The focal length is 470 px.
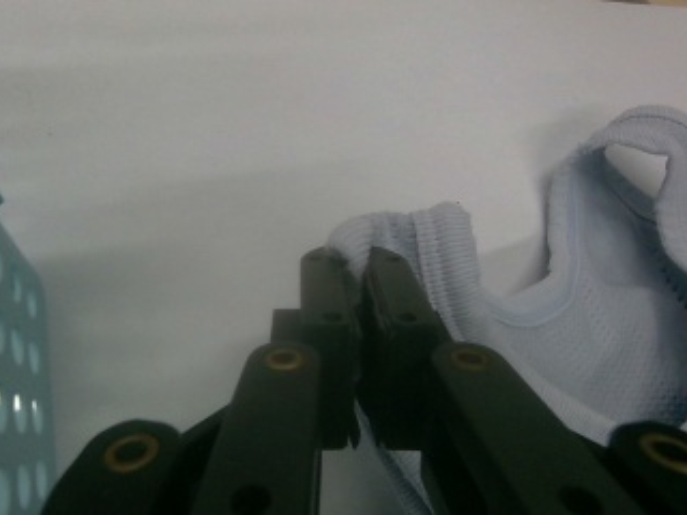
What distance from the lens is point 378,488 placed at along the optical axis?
0.512 ft

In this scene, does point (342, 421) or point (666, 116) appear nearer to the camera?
point (342, 421)

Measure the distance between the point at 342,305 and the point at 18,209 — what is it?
0.13 m

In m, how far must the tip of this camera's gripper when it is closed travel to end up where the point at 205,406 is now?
0.07

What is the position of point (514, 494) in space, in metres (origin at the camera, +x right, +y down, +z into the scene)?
(0.018, 0.025, 0.050)

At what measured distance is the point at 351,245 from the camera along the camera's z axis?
11.9cm

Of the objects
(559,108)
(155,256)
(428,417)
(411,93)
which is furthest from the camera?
(559,108)

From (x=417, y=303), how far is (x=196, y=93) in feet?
0.48

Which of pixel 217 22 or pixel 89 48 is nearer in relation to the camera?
pixel 89 48

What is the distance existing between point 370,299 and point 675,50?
335mm

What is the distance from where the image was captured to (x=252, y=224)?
0.573 ft

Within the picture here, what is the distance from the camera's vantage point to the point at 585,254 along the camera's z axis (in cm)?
21.4

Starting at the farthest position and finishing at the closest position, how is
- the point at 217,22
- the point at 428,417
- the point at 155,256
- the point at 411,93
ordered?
the point at 411,93, the point at 217,22, the point at 155,256, the point at 428,417

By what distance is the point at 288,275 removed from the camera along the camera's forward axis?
0.17 meters

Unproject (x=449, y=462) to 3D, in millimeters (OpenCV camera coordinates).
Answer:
(15, 30, 69)

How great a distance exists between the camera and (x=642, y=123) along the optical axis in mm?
210

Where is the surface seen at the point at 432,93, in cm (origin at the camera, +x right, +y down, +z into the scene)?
(4.3, -8.0, 23.1)

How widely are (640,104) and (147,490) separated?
32.4 cm

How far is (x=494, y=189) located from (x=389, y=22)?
0.10 meters

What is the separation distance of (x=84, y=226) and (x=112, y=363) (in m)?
0.05

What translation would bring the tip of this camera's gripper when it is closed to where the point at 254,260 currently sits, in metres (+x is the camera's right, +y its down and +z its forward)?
(-0.033, -0.006, 0.056)

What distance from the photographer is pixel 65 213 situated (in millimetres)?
152

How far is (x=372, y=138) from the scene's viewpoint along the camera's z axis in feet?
0.68

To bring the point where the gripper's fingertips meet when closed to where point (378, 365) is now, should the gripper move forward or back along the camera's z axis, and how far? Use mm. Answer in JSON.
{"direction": "back", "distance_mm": 30}

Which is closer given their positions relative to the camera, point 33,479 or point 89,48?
point 33,479

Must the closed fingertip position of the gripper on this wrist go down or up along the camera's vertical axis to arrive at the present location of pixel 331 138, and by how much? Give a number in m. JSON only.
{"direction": "up", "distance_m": 0.059}

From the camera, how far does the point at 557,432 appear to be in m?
0.06
